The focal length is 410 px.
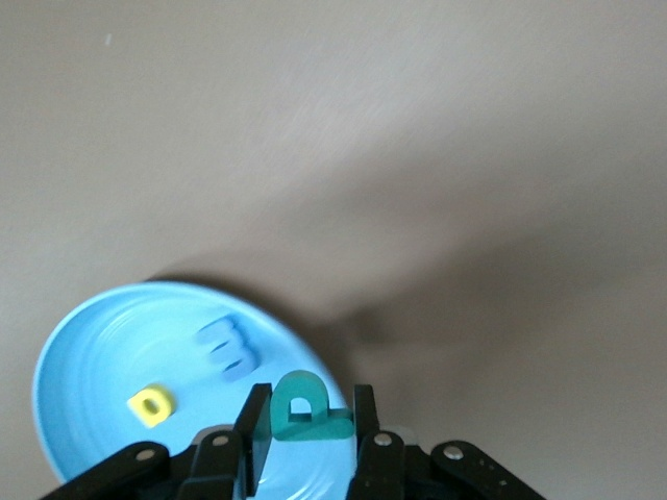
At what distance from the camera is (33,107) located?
0.726ft

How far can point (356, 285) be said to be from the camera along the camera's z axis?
0.223 metres

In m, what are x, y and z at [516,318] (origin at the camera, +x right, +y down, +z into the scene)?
(0.097, 0.034, 0.216)

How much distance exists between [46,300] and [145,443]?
7.70 inches

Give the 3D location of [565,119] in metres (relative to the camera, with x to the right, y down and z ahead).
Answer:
(0.107, -0.063, 0.188)

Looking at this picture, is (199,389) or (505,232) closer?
(505,232)

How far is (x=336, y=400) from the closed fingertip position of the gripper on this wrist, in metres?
0.059

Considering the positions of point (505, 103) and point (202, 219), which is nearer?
point (505, 103)

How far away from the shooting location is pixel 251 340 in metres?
0.232

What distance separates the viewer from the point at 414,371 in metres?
0.232

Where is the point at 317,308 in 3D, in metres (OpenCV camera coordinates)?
(-0.011, 0.031, 0.230)

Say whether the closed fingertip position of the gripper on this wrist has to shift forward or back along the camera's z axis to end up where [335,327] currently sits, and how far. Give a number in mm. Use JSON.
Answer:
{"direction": "forward", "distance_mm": 67}

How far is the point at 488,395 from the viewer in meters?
0.230

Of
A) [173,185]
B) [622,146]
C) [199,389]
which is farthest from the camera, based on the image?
[199,389]

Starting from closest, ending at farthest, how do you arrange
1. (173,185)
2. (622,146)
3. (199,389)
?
(622,146) < (173,185) < (199,389)

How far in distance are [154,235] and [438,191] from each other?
6.30 inches

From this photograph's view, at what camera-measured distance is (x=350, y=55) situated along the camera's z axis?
19.3 cm

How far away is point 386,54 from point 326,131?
45 mm

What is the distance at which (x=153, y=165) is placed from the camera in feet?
0.724

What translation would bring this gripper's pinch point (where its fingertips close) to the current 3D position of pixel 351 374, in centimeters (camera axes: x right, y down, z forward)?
(1.9, 0.8, 7.4)

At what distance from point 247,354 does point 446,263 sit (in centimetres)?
12.4

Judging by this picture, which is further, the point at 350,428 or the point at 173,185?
the point at 173,185

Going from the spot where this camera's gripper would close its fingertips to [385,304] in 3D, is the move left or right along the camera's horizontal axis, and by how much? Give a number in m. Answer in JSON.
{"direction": "right", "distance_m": 0.037}

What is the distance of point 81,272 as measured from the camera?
24.5 cm

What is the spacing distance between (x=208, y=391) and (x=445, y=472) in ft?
0.597

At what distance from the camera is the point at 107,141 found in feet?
0.724

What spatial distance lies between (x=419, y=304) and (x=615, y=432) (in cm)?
13.4
